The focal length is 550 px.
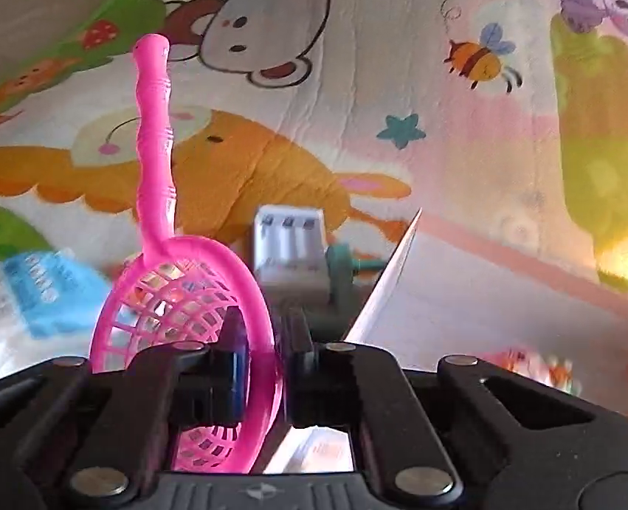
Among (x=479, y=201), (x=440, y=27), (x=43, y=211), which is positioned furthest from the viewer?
(x=440, y=27)

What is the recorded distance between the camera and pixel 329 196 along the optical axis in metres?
0.439

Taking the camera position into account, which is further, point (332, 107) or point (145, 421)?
point (332, 107)

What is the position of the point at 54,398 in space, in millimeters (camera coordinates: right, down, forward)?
(-37, 22, 72)

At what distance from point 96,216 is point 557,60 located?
1.409 feet

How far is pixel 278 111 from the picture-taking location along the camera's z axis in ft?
1.797

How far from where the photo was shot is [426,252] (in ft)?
1.126

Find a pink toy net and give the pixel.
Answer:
(184, 304)

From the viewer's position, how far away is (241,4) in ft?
2.159

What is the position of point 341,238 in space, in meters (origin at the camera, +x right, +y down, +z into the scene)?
(0.020, -0.012, 0.403)

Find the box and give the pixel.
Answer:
(535, 367)

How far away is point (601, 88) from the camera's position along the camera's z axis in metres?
0.442

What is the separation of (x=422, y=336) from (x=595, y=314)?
0.369 ft

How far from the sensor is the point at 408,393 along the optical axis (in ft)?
0.271

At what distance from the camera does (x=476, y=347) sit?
342 mm

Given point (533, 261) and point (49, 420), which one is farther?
point (533, 261)

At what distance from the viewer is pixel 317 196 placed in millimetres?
436

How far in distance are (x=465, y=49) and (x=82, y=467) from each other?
52.7 centimetres

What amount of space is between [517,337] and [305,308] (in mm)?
143
